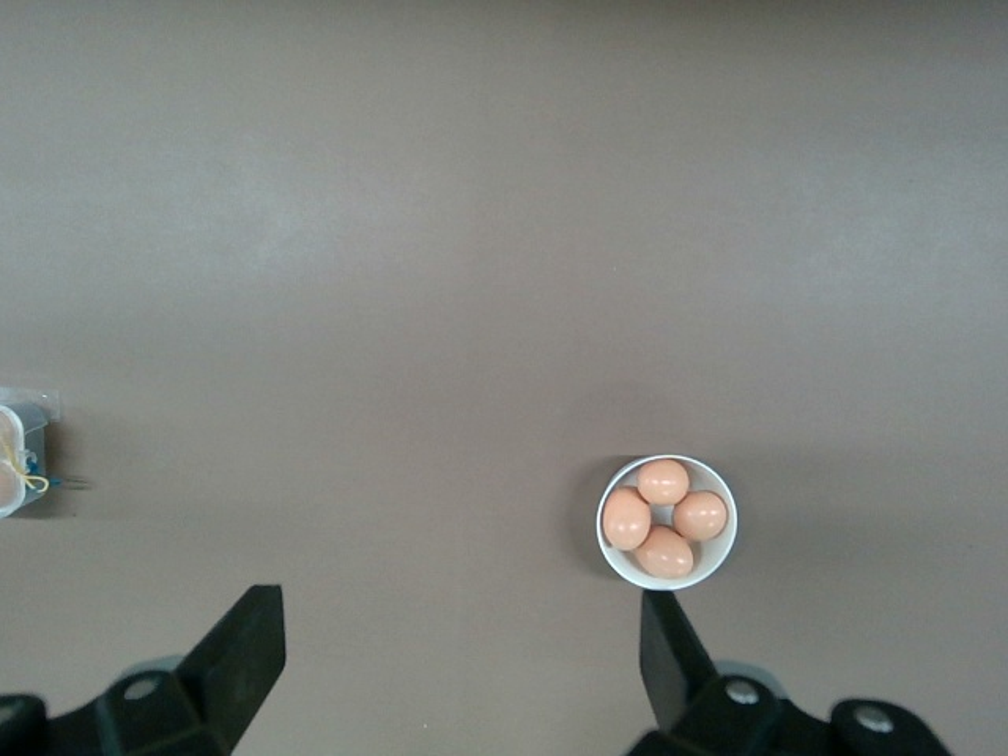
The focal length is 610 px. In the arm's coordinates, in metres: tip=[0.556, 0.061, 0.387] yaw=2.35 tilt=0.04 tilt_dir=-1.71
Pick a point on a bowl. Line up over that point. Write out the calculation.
Bowl: pixel (709, 552)
Where the gripper would land: (501, 408)
Error right in the picture ≈ 0.178 m
Error up in the picture ≈ -0.120 m
Picture right, in the arm's axes = (cos(yaw), sin(yaw)) = (cos(2.35), sin(2.35)) = (-0.703, 0.711)
Picture up, in the arm's axes = (-sin(yaw), cos(yaw)) = (-0.711, -0.703)
Move = error right × picture right + error up × picture up = 0.178 × (-0.703, 0.711) + (-0.120) × (-0.711, -0.703) = (-0.040, 0.211) m
Goal = tip + move = (0.556, 0.061) + (-0.040, 0.211) = (0.516, 0.272) m
Distance to move = √((-0.040)² + 0.211²) = 0.215 m
Already lined up (within 0.02 m)? 0.215 ≥ 0.02, so no
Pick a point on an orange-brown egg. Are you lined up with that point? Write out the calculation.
Orange-brown egg: pixel (701, 512)
Where the gripper would land: (501, 408)
Error right in the picture ≈ 0.169 m
Error up in the picture ≈ -0.084 m
Picture right, in the arm's axes = (cos(yaw), sin(yaw)) = (cos(2.35), sin(2.35)) = (-0.703, 0.711)
Picture up, in the arm's axes = (-sin(yaw), cos(yaw)) = (-0.711, -0.703)
Move = error right × picture right + error up × picture up = 0.169 × (-0.703, 0.711) + (-0.084) × (-0.711, -0.703) = (-0.059, 0.179) m
Goal = tip + move = (0.556, 0.061) + (-0.059, 0.179) = (0.497, 0.240) m
Distance to move = √((-0.059)² + 0.179²) = 0.188 m
Lined up (within 0.02 m)? 0.188 ≥ 0.02, so no
